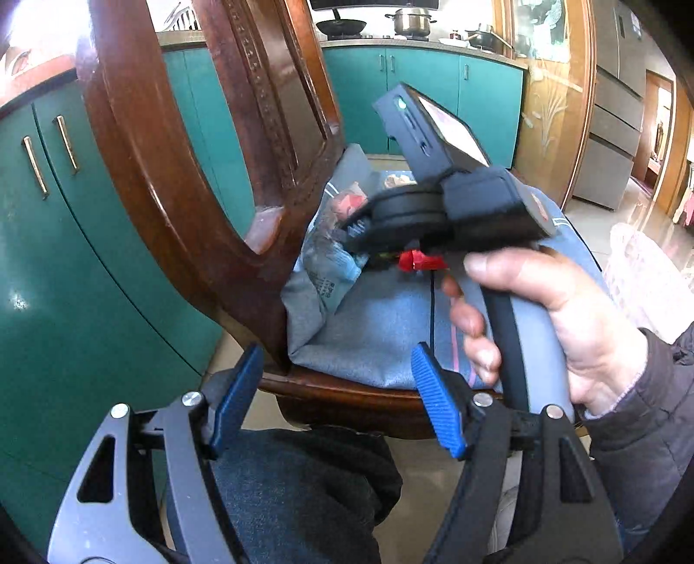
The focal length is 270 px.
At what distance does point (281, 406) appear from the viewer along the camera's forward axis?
0.261 metres

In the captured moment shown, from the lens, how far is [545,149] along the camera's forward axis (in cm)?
95.6

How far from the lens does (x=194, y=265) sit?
11.6cm

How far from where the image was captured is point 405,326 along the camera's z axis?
22.7 centimetres

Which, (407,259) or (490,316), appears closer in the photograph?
(490,316)

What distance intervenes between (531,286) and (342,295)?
0.564ft

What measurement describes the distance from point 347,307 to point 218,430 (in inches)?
7.55

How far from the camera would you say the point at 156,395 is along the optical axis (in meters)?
0.414

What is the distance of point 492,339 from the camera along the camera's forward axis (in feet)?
0.411

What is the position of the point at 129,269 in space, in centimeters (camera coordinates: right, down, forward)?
(-36.0, -1.8, 36.0)

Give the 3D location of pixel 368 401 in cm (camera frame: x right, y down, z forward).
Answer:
(2.5, 9.4, 19.1)

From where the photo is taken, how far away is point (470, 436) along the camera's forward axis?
57mm

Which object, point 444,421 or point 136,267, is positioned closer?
point 444,421

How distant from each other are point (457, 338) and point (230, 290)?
0.185 meters

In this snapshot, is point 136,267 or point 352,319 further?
point 136,267

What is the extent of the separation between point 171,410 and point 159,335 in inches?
19.12

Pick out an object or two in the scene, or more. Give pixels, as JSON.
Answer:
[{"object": "liner", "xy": [646, 269]}]

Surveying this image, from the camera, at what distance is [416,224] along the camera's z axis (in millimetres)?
113
